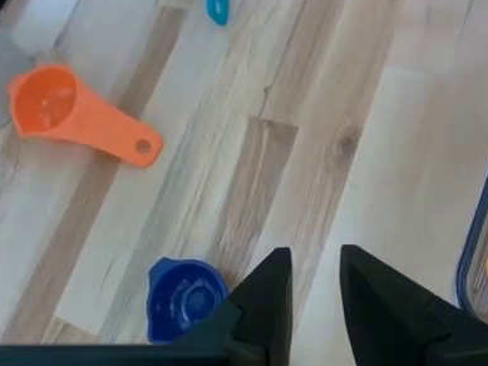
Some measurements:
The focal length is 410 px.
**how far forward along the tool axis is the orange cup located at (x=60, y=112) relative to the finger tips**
252 millimetres

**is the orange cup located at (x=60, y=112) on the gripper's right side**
nope

